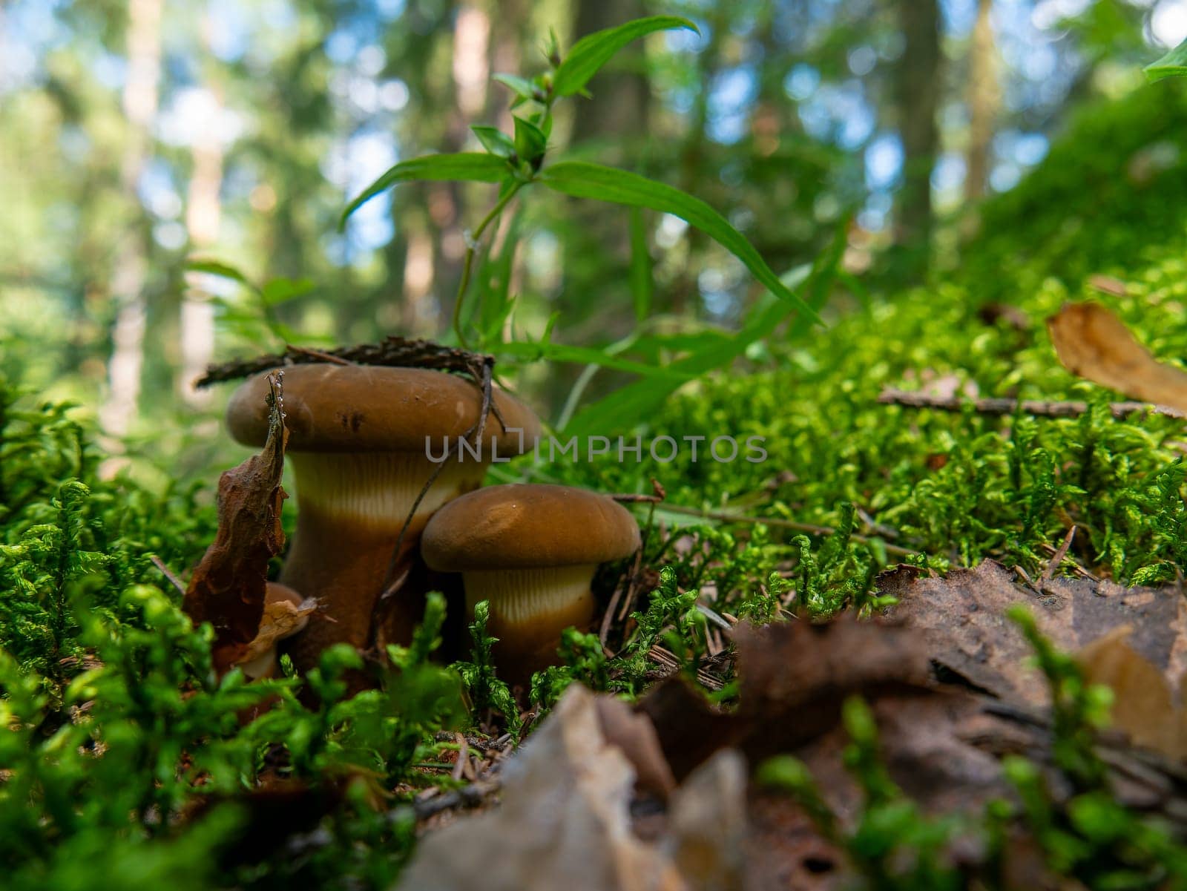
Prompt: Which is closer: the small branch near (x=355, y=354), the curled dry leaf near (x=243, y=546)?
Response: The curled dry leaf.

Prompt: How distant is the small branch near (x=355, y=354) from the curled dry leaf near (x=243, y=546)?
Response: Approx. 0.048 m.

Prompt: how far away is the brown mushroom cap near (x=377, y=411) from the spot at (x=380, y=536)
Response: Approx. 0.033 m.

